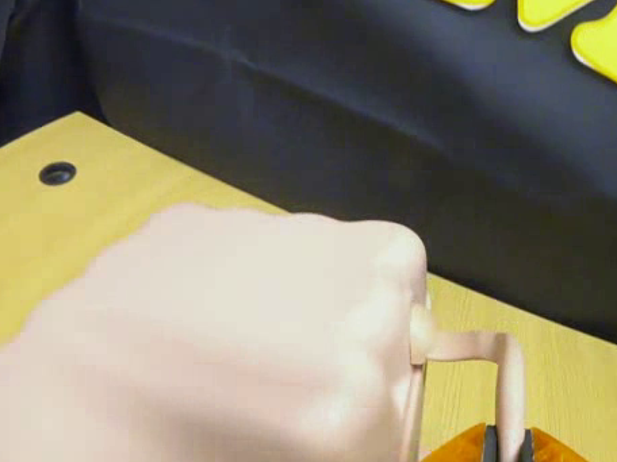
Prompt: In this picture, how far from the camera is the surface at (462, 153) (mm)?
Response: roughly 410 millimeters

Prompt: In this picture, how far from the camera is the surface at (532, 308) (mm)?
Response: roughly 492 millimeters

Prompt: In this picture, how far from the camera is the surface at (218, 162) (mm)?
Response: roughly 550 millimeters

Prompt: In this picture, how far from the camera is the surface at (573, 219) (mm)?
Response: roughly 395 millimeters

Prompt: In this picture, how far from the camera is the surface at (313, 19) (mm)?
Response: roughly 410 millimeters

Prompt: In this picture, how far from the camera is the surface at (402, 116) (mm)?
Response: roughly 418 millimeters

